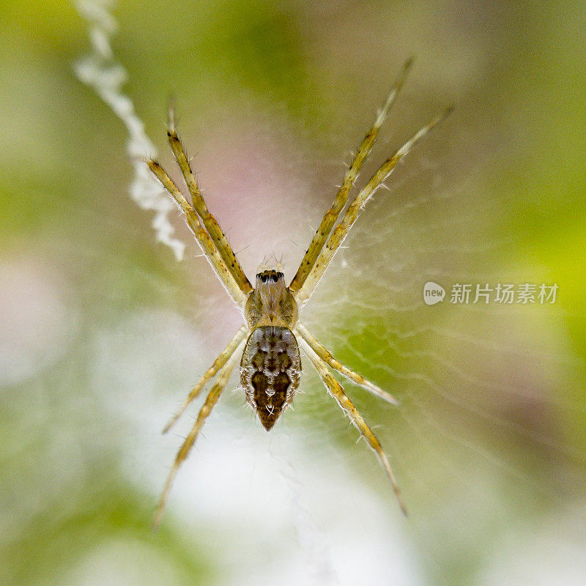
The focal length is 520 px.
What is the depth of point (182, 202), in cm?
2.2
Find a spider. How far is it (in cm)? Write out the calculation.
Location: (278, 301)
Edge pixels: (157, 524), (410, 59)
Size in the image = √((410 - 157)² + (524 - 59)²) = 529 px
Physical size ≈ 2.3 cm
Distance from the camera = focal length · physical size / size in the image = 520 · 2.3 / 529 = 2.3 cm
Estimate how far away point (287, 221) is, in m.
0.028
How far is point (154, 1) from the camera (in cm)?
2.6
